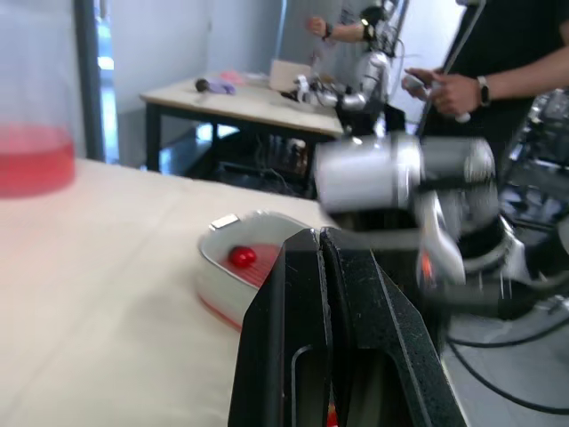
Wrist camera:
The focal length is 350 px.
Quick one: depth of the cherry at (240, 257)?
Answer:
0.422 m
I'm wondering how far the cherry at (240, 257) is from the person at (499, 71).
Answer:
0.894 m
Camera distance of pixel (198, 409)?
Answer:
0.289 m
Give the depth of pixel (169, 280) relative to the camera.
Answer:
0.420 m
